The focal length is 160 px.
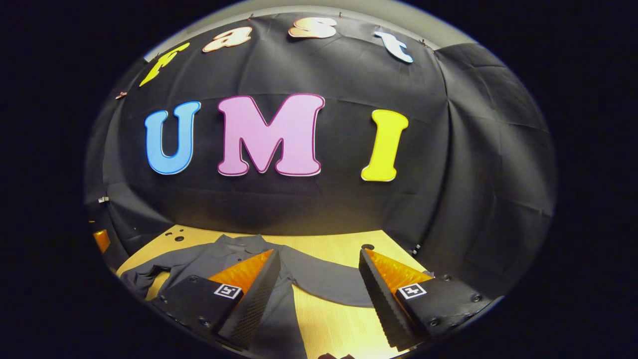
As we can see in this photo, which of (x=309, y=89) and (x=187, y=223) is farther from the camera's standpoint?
(x=187, y=223)

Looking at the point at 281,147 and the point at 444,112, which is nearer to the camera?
the point at 281,147

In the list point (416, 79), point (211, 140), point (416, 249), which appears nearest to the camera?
point (211, 140)

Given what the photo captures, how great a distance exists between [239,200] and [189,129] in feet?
1.192

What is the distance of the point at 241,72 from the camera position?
377mm

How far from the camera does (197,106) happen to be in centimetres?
37.2

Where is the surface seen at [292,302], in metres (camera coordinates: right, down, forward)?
(-0.069, 0.341, 0.292)

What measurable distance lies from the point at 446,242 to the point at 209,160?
3.631 feet

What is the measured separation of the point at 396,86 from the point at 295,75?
413 millimetres

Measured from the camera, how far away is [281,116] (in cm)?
45.3

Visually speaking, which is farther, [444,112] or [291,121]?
[444,112]

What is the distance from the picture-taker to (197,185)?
1.567 ft

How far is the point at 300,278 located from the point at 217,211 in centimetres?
43.3

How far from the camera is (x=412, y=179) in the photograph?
623mm

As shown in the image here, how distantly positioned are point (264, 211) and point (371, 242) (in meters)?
0.452

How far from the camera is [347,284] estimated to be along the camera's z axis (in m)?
0.368

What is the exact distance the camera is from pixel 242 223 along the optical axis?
0.584 metres

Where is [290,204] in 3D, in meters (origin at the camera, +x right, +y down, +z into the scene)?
(-0.110, 0.088, 0.576)

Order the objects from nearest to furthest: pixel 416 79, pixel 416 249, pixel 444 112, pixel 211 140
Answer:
pixel 211 140 < pixel 416 79 < pixel 444 112 < pixel 416 249

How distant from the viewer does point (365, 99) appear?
1.616 feet

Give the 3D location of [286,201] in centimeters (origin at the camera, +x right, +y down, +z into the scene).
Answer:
(-12.1, 7.5, 56.7)

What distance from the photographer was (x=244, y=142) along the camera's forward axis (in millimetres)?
452

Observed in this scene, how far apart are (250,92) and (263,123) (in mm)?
143
